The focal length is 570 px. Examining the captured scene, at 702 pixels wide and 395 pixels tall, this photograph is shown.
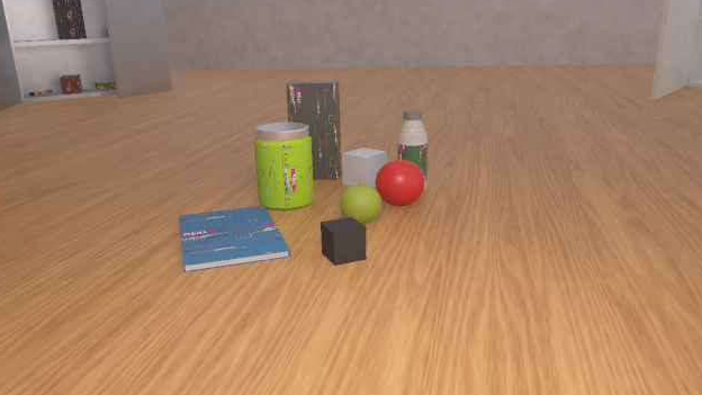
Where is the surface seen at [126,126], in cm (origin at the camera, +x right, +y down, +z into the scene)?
(-65.6, -20.8, 163.6)

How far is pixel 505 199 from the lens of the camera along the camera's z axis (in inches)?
35.63

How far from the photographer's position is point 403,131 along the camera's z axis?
940 millimetres

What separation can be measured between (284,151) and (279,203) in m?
0.082

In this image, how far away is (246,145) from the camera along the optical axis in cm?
134.0

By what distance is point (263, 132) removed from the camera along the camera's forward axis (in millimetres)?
846

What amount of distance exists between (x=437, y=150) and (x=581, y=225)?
492 mm

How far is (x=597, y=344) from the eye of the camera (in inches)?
20.06

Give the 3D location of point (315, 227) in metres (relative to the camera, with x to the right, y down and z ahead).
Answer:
(-0.051, 0.043, 0.804)

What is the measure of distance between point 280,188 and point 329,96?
0.221m

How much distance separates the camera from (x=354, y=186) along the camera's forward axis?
80.5 centimetres

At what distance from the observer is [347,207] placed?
79.1 centimetres

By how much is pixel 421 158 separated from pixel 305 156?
7.97 inches

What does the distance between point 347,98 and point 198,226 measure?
135.2cm

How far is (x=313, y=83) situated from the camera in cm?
99.1

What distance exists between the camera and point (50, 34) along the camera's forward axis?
7.736 feet

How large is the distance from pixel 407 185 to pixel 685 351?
432 mm

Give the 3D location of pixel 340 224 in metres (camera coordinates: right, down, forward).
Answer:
(-0.013, 0.033, 0.693)
